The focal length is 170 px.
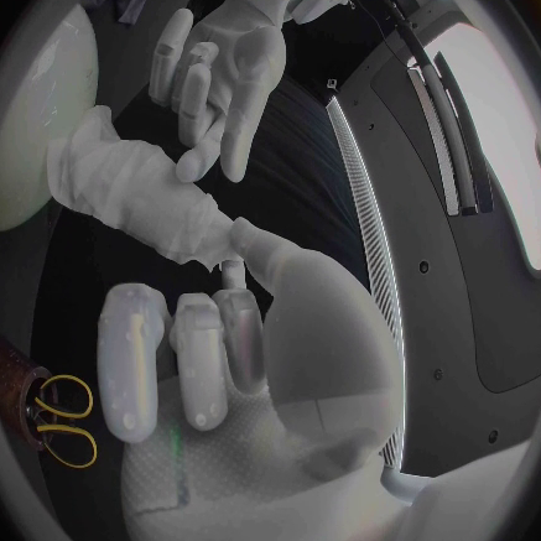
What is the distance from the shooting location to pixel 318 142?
1.485 meters

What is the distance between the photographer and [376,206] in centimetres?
140.5

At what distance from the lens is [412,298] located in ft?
3.455

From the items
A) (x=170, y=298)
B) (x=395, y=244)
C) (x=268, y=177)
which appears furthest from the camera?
(x=395, y=244)

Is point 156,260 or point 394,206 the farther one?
point 394,206

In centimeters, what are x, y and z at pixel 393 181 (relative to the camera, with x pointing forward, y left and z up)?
(127.3, -117.8, 69.3)

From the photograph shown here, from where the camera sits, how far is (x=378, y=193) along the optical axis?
1.405m

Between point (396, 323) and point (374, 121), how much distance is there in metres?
1.780

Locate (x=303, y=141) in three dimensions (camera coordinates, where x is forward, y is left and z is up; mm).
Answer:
(1301, -300, 914)

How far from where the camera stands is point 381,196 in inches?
53.92

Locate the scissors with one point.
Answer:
(62, 421)

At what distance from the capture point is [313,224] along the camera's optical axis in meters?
1.061

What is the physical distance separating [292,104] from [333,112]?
1.042m

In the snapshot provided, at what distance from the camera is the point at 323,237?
110.0 centimetres

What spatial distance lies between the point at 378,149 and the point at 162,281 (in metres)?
2.092

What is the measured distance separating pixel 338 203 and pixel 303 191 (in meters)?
0.470

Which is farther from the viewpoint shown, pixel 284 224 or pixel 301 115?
pixel 301 115

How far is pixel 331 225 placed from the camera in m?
1.194
